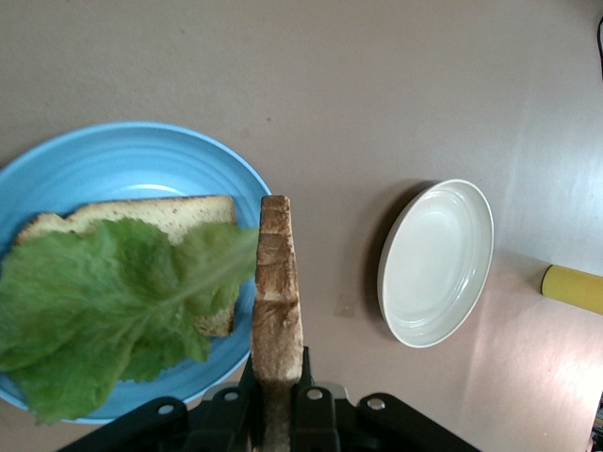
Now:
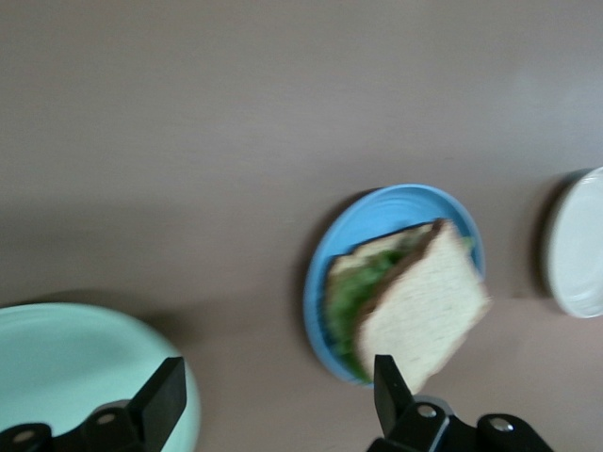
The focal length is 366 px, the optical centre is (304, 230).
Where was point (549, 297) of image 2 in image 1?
[382, 320]
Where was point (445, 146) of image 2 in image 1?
[262, 101]
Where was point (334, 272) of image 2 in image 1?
[27, 233]
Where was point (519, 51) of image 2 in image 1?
[379, 16]
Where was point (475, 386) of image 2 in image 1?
hidden
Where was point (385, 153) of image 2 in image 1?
[163, 82]
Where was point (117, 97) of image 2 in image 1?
out of view
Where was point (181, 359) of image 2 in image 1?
on the gripper
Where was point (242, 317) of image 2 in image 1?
out of view
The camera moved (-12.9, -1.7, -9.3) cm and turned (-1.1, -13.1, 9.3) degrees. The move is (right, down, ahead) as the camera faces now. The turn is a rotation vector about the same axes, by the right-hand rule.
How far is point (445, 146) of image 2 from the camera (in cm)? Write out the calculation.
Match in image 1: (262, 101)
Lens distortion: small
With the camera's turn undone = (262, 101) rotated by (1.1, 13.1, -9.3) degrees = (325, 96)
Shift in x = 325 - 445 = -120 px
Pixels from centre = 325 - 304 = 21 px
Depth = (focal length * move right - pixels from centre * move ahead) / shift = (366 * (-12.9) - 21 * (-9.3)) / (-120) = (-4721.4 - (-195.3)) / (-120) = -4526.1 / (-120) = 37.7 cm
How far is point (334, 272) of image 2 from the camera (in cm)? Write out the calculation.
Match in image 1: (27, 233)
Lens distortion: small
With the camera's turn undone = (27, 233) rotated by (1.1, 13.1, -9.3) degrees = (144, 259)
Shift in x = 144 - 334 = -190 px
Pixels from centre = 144 - 304 = -160 px
Depth = (focal length * move right - pixels from centre * move ahead) / shift = (366 * (-12.9) - (-160) * (-9.3)) / (-190) = (-4721.4 - 1488) / (-190) = -6209.4 / (-190) = 32.7 cm
